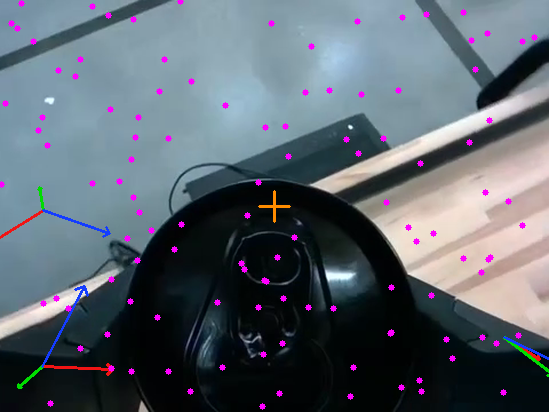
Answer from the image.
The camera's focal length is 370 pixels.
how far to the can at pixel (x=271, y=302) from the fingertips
1.5 inches
